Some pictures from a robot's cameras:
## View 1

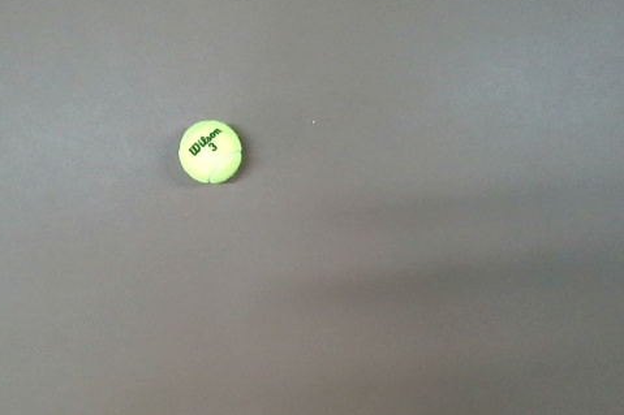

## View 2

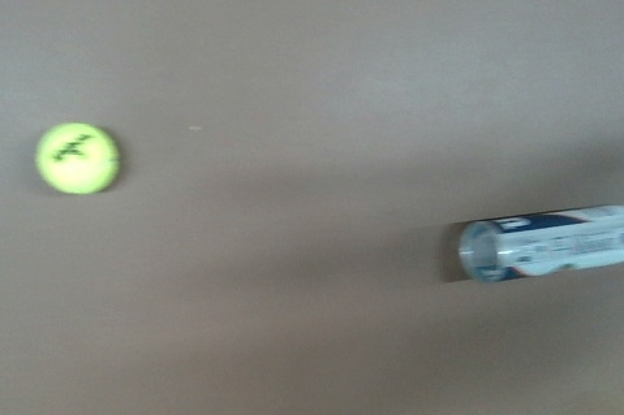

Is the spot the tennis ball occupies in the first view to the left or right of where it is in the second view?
right
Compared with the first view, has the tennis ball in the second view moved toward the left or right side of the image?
left
